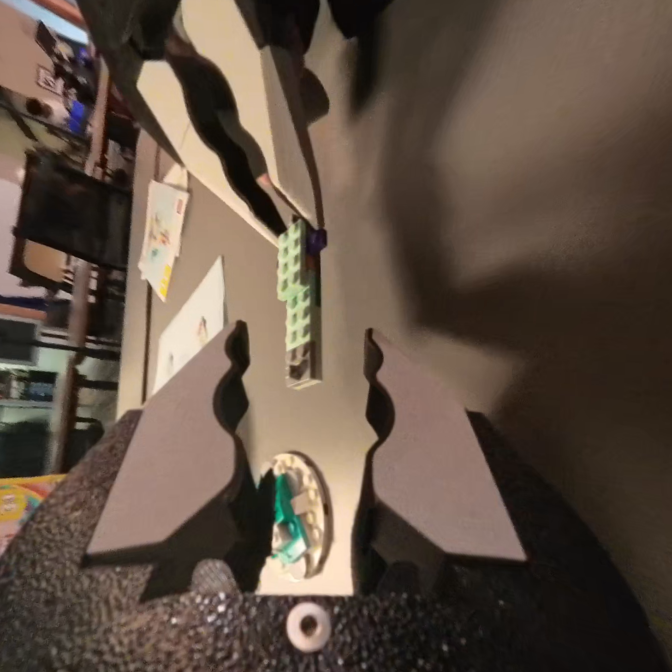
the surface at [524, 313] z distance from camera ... 0.125 metres.
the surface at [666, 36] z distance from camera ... 0.113 metres.
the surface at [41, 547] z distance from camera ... 0.055 metres.
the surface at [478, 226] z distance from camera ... 0.143 metres.
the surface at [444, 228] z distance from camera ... 0.154 metres.
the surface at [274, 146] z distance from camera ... 0.151 metres.
